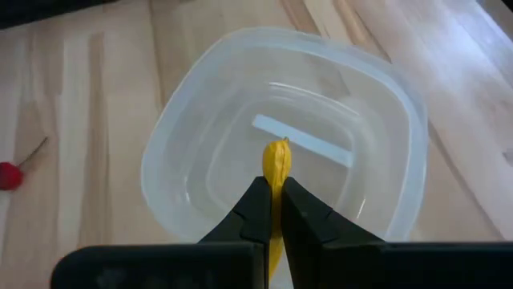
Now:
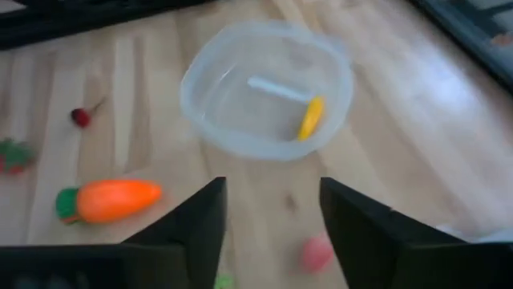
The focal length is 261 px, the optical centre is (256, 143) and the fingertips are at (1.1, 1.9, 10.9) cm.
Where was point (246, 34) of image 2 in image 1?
[250, 49]
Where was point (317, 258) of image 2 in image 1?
out of view
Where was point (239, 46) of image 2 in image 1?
[239, 66]
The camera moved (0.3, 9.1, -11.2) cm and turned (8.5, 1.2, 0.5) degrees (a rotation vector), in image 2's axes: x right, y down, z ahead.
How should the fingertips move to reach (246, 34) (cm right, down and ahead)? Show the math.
Same point in image 1: (250, 49)
Lens distortion: small
Corrected for the turn = (250, 49) rotated by (-8.5, -1.2, -0.5) degrees = (244, 91)
Shift in y = 91 - 34 = 57 px
Pixels from centre = 91 - 143 = -52 px
Depth = (focal length * move down - pixels from centre * move ahead) / shift = (261 * 9.1 - (-52) * (-11.2)) / 57 = (2375.1 - 582.4) / 57 = 1792.7 / 57 = 31.5 cm
Right of the camera = (x - centre x) * depth / focal length = (246 - 256) * 31.5 / 261 = -1.2 cm
Down from the camera = (y - centre y) * depth / focal length = (34 - 143) * 31.5 / 261 = -13.2 cm
From the fingertips = (right, down, depth) - fingertips = (-1.2, -13.2, 31.5) - (1.1, 1.9, 10.9) = (-2.3, -15.1, 20.6) cm
Is that point where the fingertips would close? no
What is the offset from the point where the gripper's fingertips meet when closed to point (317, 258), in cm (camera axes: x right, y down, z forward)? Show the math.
Same point in image 1: out of view, so can't triangulate
Depth ~ 22.4 cm
Right of the camera = (x - centre x) * depth / focal length = (317 - 256) * 22.4 / 261 = 5.2 cm
Down from the camera = (y - centre y) * depth / focal length = (258 - 143) * 22.4 / 261 = 9.9 cm
From the fingertips = (right, down, depth) - fingertips = (5.2, 9.9, 22.4) - (1.1, 1.9, 10.9) = (4.1, 8.0, 11.5) cm
Is that point where the fingertips would close? no
